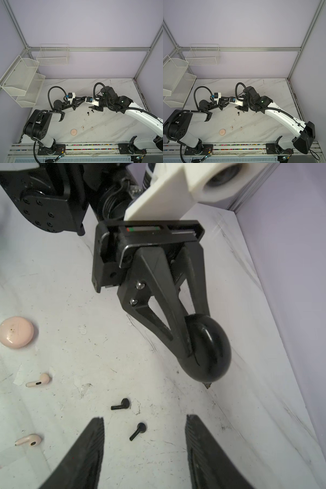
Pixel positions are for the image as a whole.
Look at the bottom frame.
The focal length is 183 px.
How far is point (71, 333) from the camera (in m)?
0.34
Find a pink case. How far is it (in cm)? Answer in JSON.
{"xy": [16, 332], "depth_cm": 29.3}
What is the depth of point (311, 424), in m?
0.45
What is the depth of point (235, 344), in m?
0.46
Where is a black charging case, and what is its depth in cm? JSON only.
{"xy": [207, 352], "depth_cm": 12.5}
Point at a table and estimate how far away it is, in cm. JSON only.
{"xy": [83, 346], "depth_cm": 33.8}
